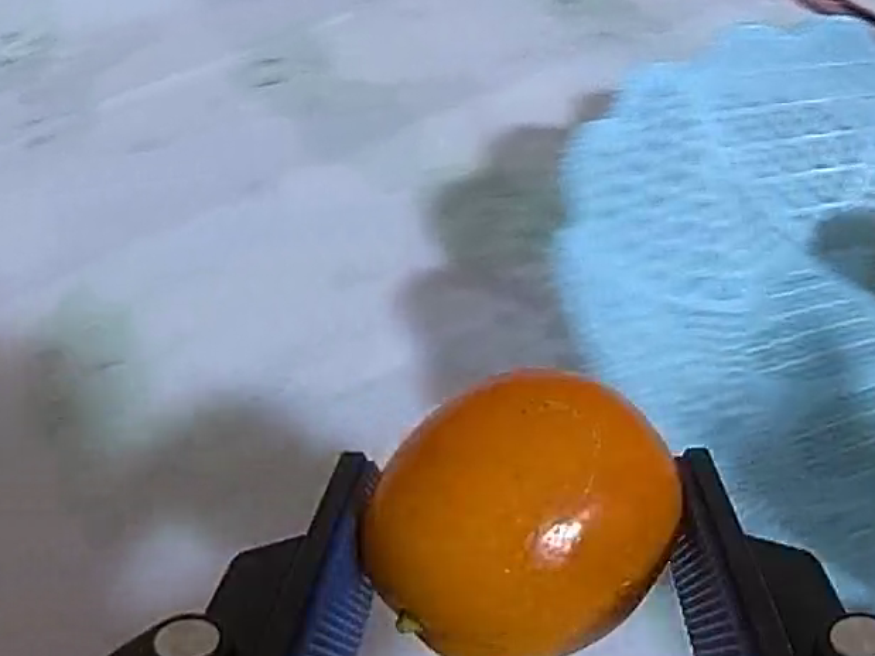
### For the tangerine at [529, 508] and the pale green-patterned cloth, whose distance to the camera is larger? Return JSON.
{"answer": "pale green-patterned cloth"}

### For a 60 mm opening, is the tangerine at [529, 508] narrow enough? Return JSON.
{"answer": true}

